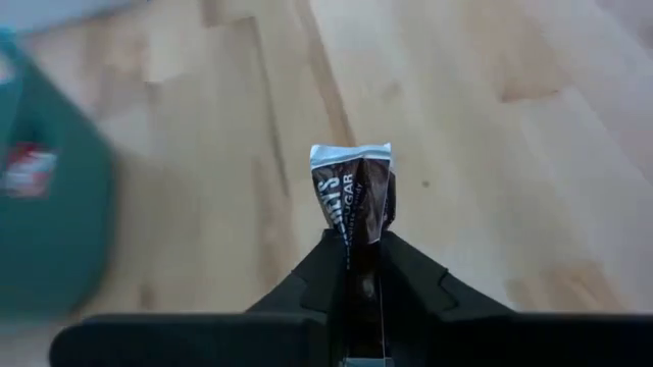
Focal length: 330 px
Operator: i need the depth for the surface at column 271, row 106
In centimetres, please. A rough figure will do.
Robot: 21 centimetres
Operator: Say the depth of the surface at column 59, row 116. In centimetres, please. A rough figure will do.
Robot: 16 centimetres
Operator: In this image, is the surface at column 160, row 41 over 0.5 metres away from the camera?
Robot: Nope
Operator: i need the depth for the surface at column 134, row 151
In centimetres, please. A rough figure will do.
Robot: 21 centimetres
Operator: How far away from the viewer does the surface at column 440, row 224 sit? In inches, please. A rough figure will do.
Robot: 6 inches
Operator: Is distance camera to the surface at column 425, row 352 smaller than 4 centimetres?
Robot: Nope
